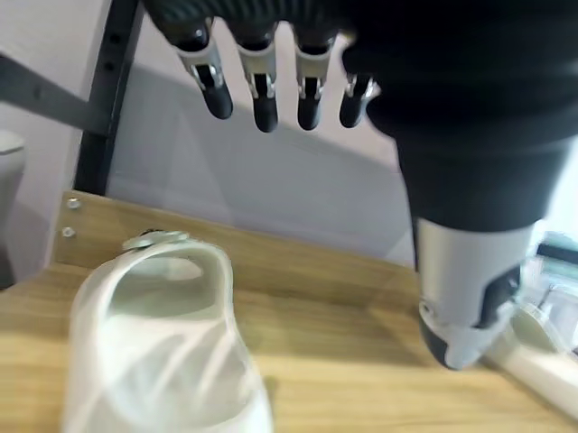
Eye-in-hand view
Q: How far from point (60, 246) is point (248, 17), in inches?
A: My estimate is 12.5 inches.
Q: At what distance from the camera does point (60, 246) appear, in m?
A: It's roughly 0.274 meters from the lens.
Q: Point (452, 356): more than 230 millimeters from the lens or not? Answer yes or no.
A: no
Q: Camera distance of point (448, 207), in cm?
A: 6.5 centimeters or so.
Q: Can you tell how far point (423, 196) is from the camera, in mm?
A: 68 millimeters from the camera.
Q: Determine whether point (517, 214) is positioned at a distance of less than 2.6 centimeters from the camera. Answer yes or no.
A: no
